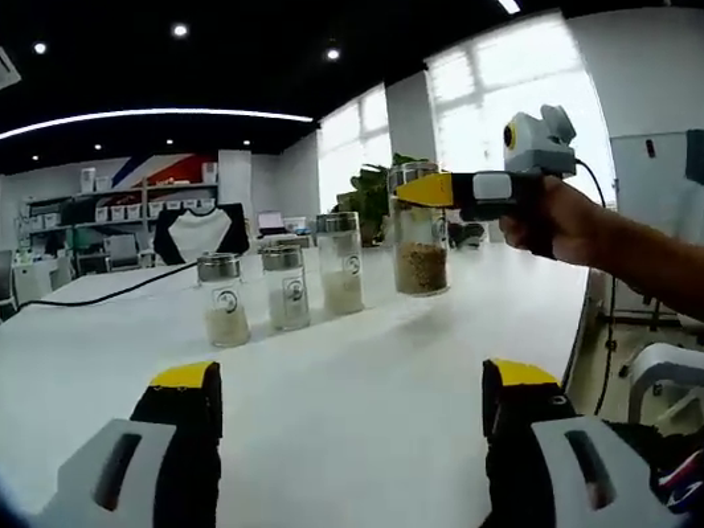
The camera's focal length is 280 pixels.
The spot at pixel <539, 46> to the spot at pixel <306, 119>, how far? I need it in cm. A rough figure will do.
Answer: 340 centimetres
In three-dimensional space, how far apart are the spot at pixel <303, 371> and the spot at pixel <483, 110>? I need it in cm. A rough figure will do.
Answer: 272 centimetres
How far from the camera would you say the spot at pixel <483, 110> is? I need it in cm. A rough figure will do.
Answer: 209 centimetres
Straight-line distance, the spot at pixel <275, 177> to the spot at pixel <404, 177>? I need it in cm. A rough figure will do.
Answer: 566 centimetres
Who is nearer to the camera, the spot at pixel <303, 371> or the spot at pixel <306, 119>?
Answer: the spot at pixel <303, 371>
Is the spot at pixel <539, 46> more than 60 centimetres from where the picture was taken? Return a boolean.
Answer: true
